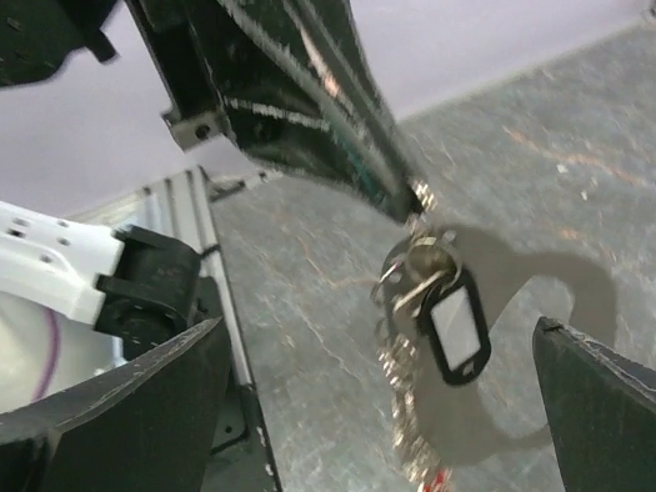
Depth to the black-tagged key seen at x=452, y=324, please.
0.167 m
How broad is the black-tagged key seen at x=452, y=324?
0.020 m
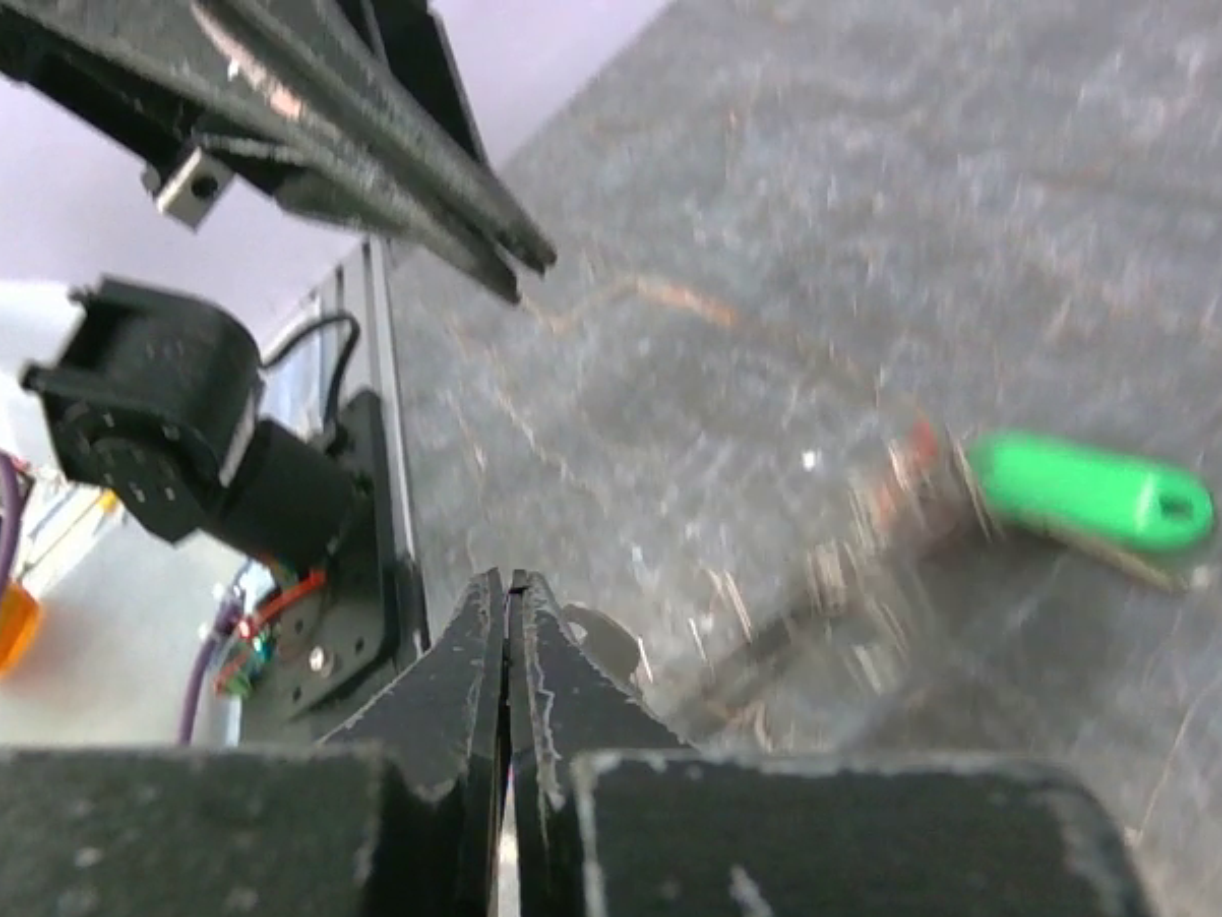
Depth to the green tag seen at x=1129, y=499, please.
0.188 m
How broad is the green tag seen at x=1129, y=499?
0.019 m
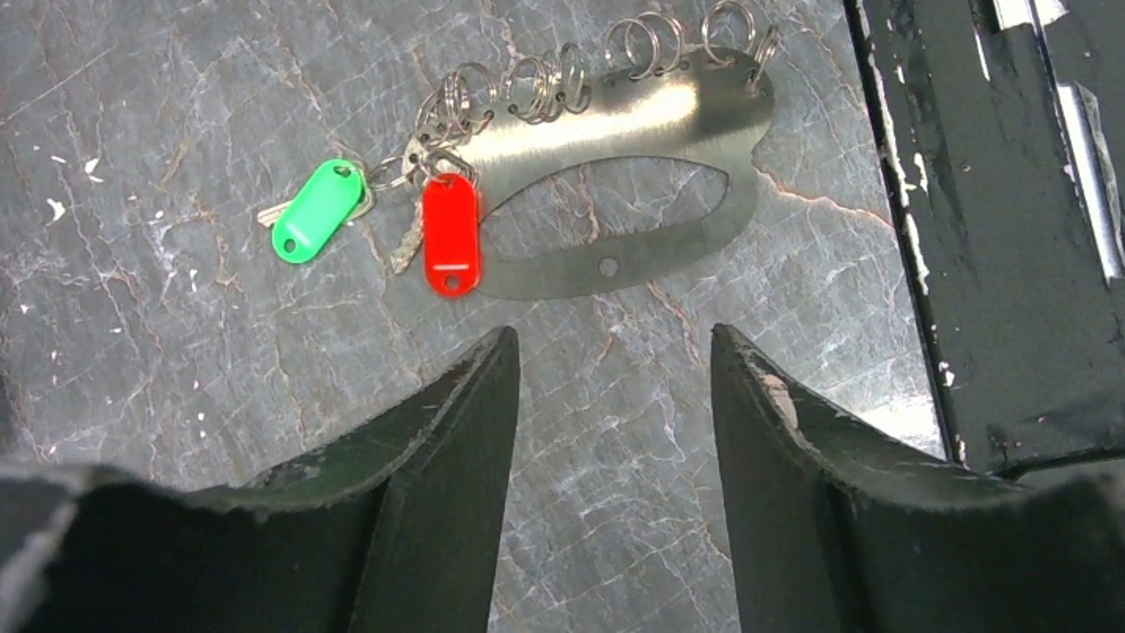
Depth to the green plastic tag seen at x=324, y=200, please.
0.276 m
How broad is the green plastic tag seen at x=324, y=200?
0.021 m
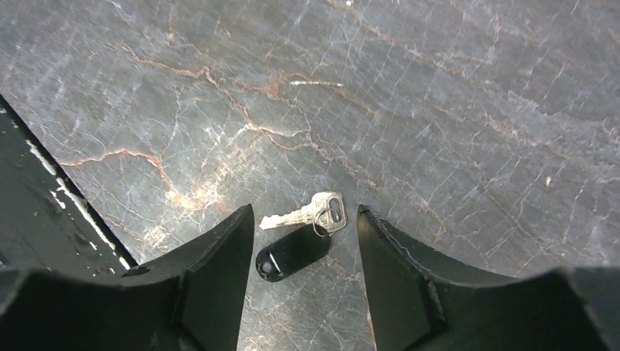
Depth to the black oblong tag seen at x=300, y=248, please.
0.191 m
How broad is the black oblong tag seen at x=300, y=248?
0.022 m
